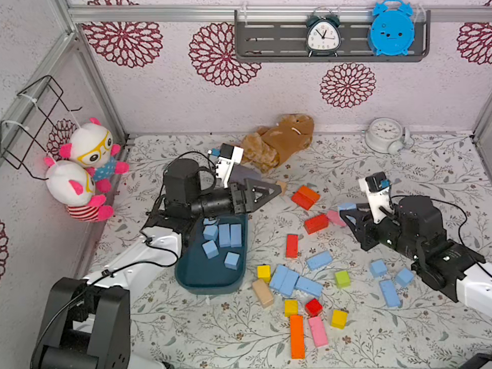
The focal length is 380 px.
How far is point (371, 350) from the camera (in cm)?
82.3
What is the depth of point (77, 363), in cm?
43.7
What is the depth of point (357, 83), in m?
1.150
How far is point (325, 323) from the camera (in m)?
0.855
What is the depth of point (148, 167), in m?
1.162
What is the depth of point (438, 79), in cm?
113.2
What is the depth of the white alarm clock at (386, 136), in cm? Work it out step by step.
True size ≈ 14.0 cm
Opposite edges: (371, 121), (401, 151)
Size in pixels = √((401 - 371)² + (151 - 121)²) = 42 px
Depth = focal length · true size / size in pixels = 380 · 14.0 / 42 = 126.7 cm
